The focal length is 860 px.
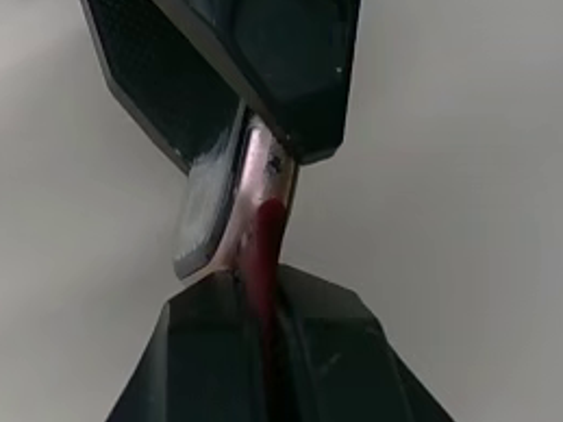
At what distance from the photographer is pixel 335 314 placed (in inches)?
3.16

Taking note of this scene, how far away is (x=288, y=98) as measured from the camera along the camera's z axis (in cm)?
9.2

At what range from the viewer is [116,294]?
18.1cm

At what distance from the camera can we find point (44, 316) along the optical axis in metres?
0.185

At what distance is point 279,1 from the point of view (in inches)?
3.61

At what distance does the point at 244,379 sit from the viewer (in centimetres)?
7.1

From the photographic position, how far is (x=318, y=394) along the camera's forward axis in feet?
0.232

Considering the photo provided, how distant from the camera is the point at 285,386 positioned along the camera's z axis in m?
0.075

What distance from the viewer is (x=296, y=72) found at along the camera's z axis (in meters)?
0.092
